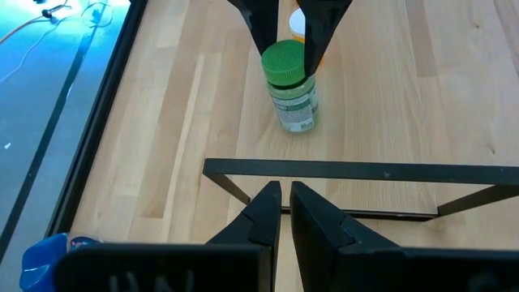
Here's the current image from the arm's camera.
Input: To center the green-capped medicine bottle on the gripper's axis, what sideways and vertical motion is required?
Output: right: 1.9 cm; up: 2.1 cm
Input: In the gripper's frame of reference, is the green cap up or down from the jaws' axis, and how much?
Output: up: 5.3 cm
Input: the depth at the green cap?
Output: approx. 23.7 cm
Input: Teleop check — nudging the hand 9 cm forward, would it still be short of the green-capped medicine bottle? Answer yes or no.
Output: yes
